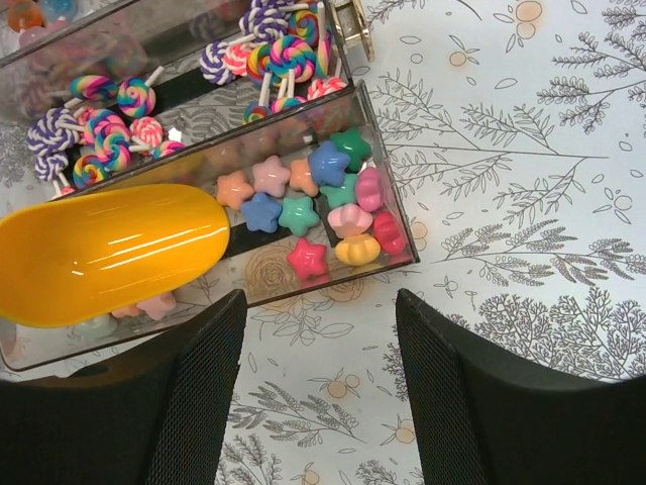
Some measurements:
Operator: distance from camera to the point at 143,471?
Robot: About 7.1 cm.
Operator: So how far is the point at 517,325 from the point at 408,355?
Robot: About 12.2 cm.
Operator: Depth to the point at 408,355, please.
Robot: About 12.7 cm.
